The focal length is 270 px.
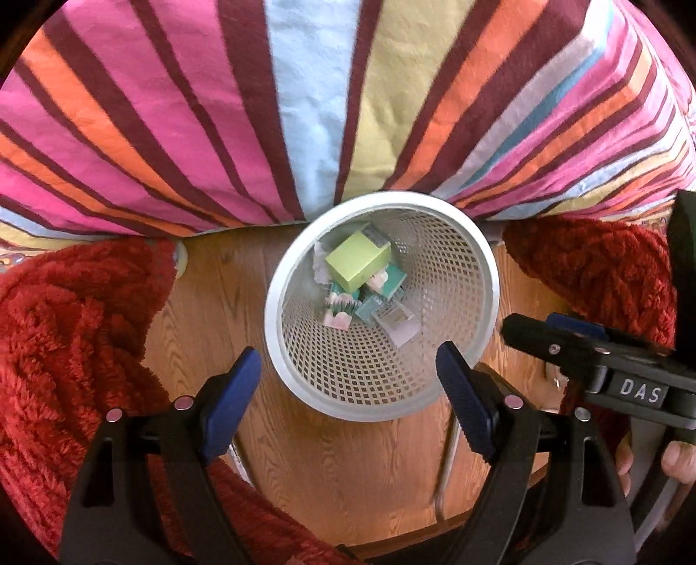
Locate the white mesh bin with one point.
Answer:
[406, 369]

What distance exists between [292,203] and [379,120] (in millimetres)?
106

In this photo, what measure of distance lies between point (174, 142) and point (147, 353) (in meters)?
0.508

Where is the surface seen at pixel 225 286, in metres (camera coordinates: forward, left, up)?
(0.447, 0.220, -0.005)

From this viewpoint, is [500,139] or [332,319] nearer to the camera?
[500,139]

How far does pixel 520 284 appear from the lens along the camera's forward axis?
21.47 inches

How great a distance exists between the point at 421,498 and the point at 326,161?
2.805 feet

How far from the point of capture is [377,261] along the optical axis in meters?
0.373

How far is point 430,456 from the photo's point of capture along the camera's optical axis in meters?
0.560

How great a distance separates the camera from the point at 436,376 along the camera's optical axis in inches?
12.17

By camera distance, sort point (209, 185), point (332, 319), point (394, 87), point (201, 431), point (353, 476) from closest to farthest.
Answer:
point (201, 431)
point (394, 87)
point (209, 185)
point (332, 319)
point (353, 476)

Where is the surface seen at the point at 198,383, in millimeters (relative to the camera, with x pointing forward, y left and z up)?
(448, 299, -200)

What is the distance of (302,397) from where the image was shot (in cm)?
24.9

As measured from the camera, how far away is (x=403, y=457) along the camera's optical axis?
21.43 inches

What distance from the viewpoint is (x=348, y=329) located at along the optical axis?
17.60 inches

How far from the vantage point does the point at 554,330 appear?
0.100 metres

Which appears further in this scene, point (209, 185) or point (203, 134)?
point (209, 185)

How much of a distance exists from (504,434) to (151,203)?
0.754ft
